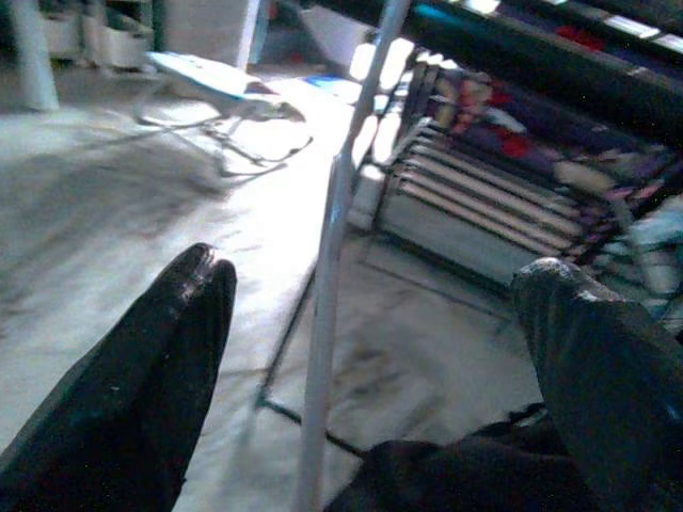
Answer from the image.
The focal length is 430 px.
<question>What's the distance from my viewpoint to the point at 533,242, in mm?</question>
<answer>1269 mm.</answer>
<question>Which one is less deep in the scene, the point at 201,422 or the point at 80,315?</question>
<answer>The point at 201,422.</answer>
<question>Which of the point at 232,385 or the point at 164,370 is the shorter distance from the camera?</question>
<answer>The point at 164,370.</answer>
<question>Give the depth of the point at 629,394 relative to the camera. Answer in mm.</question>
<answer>64 mm.</answer>
